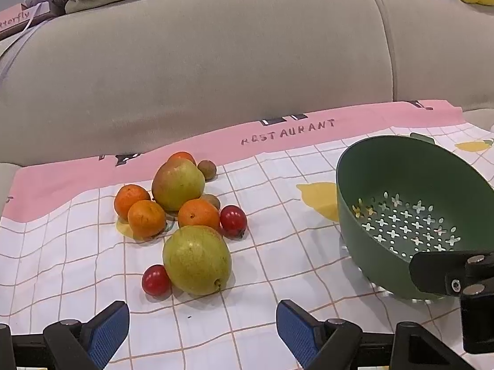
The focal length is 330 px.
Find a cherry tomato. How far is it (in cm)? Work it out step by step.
Position in the image: (155, 280)
Edge pixels: (149, 268), (160, 294)
Size in pixels = sqrt((160 - 149)^2 + (294 - 268)^2) = 28 px
Physical size: about 3.0 cm
Distance = focal length * physical size / size in pixels = 330 * 3.0 / 28 = 35.4 cm
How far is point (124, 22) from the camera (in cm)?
49.4
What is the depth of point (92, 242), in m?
0.410
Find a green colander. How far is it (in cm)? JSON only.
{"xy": [408, 197], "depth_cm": 35.6}
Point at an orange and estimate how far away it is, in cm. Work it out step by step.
Position in the image: (130, 193)
Edge pixels: (115, 211), (142, 187)
Size in pixels = sqrt((142 - 115)^2 + (211 - 187)^2) = 36 px
Physical size: about 4.6 cm
Distance = focal length * physical size / size in pixels = 330 * 4.6 / 36 = 42.2 cm
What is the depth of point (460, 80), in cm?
53.8
